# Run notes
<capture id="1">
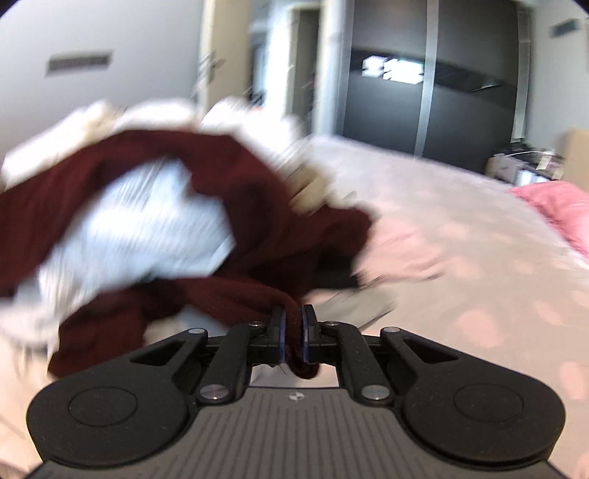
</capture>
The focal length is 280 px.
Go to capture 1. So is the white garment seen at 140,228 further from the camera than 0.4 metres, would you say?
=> No
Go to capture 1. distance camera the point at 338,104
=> 2.170 metres, roughly.
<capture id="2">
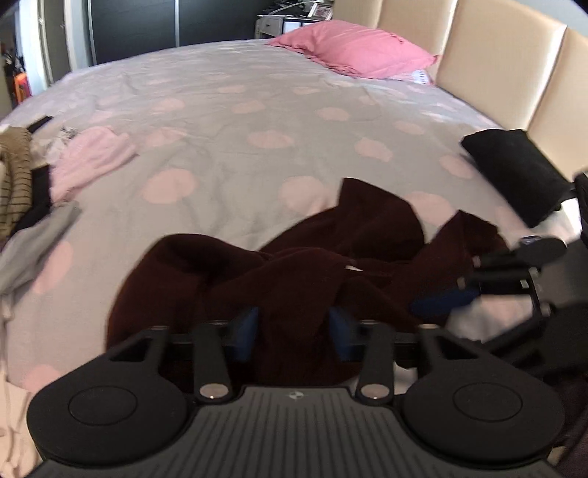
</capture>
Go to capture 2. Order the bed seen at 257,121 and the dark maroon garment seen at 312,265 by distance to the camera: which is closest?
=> The dark maroon garment sits closer.
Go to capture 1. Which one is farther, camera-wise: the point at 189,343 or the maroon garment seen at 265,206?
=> The maroon garment seen at 265,206 sits farther back.
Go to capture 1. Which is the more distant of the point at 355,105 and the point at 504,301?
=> the point at 355,105
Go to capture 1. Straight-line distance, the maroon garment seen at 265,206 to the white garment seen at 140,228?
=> About 0.104 metres, straight-line.
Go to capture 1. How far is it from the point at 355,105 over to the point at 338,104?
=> About 0.151 metres, straight-line.
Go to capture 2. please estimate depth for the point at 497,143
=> About 0.399 metres.
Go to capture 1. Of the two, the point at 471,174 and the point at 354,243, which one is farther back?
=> It would be the point at 471,174.
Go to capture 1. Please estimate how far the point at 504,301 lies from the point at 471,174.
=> I'd say 1.225 metres.
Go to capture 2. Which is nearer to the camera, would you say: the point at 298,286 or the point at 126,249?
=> The point at 298,286 is closer to the camera.
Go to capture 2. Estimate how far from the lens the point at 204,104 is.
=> Approximately 0.500 metres.
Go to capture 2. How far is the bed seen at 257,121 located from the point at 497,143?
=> I get 0.465 metres.
